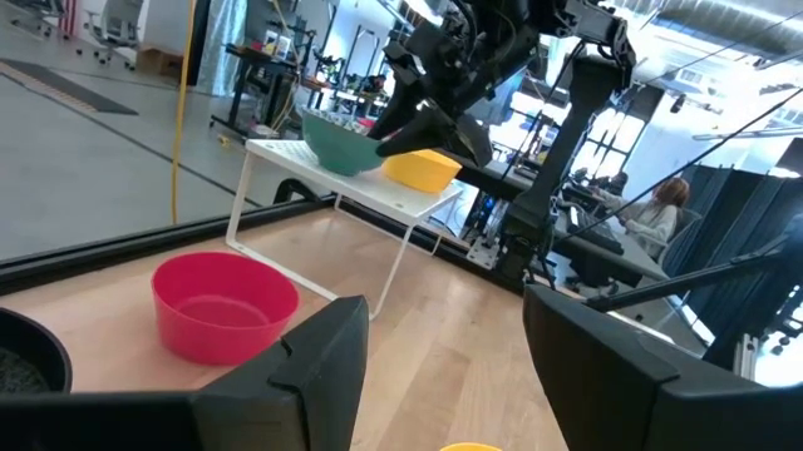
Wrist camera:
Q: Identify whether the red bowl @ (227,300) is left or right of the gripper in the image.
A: left
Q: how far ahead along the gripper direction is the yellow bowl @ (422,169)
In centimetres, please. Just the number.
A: 43.2
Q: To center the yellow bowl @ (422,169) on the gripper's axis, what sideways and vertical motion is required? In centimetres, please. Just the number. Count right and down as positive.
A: 1.1, 5.3
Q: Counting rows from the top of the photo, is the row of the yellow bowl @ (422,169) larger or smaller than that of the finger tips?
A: smaller
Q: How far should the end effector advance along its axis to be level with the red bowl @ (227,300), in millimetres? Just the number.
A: 249
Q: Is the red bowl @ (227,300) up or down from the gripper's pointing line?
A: down
